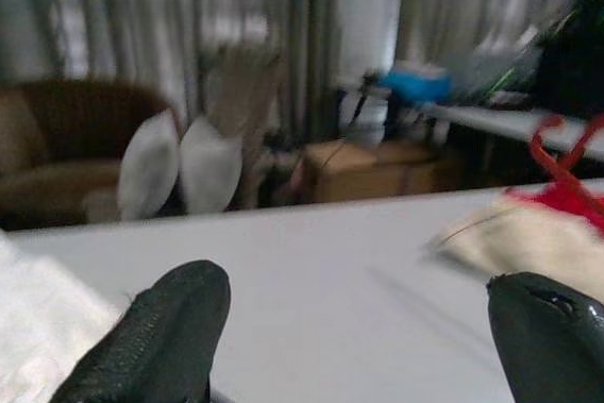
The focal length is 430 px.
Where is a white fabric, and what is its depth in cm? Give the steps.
Position in the image: (151, 160)
Edge pixels: (122, 161), (177, 169)
Size in pixels = sqrt((177 - 122)^2 + (169 - 161)^2) = 56 px
Physical size ≈ 12.8 cm
Depth = focal length * physical size / size in pixels = 430 * 12.8 / 56 = 98.3 cm
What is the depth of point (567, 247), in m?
0.372
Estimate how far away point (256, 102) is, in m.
1.116
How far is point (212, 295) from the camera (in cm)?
8.9
